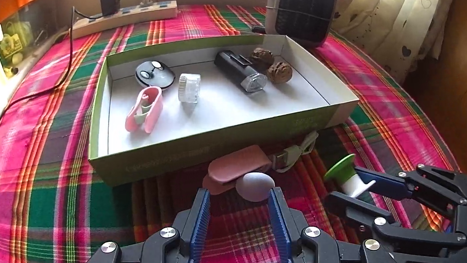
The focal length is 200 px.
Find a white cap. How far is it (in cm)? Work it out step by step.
Position in the image: (188, 81)
Opposite edges: (187, 102), (190, 73)
Size in the image = √((190 - 187)² + (102 - 73)²) = 29 px
Physical size ≈ 2.6 cm
Distance from the camera = focal length · physical size / size in the image = 200 · 2.6 / 29 = 17.9 cm
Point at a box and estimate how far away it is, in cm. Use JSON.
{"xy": [228, 118], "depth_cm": 18.5}
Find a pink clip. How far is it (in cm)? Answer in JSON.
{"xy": [146, 111], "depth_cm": 16.4}
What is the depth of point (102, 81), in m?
0.16
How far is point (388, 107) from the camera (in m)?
0.26
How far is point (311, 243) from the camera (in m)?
0.07
